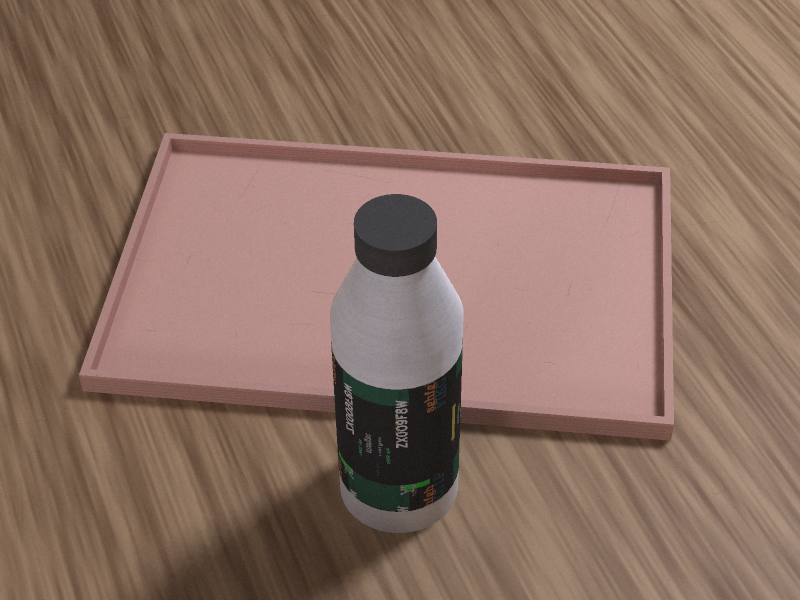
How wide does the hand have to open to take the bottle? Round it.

5 cm

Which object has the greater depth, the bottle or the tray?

the tray

